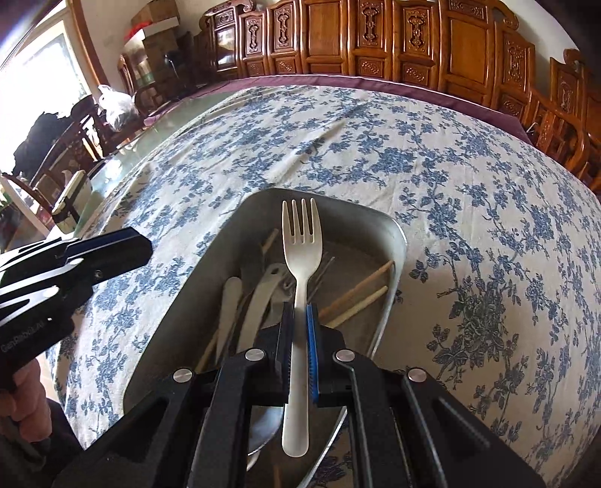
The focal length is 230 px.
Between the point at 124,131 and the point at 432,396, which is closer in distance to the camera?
the point at 432,396

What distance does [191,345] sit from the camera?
0.498 feet

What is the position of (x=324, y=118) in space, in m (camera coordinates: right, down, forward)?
(0.044, -0.234, 0.350)

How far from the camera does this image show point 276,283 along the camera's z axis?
169 millimetres

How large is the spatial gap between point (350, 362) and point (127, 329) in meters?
0.228

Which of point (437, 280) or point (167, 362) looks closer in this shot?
point (167, 362)

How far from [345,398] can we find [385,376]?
0.055 ft

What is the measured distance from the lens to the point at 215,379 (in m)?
0.070

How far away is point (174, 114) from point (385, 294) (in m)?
0.788

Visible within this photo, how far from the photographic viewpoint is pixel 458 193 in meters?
0.216

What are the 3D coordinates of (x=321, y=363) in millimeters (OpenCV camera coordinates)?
(8, 40, 78)

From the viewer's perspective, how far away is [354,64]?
0.829 meters

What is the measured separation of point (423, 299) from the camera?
162 millimetres

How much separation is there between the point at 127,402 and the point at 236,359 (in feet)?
0.361

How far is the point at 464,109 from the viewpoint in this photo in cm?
57.9

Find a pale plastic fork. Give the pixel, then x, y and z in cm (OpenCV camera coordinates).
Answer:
(302, 244), at (0.2, -0.6, 14.6)

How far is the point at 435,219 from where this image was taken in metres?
0.202

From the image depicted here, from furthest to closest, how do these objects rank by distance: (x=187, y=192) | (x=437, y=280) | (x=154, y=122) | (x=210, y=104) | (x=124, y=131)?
(x=124, y=131) > (x=154, y=122) > (x=210, y=104) > (x=187, y=192) > (x=437, y=280)
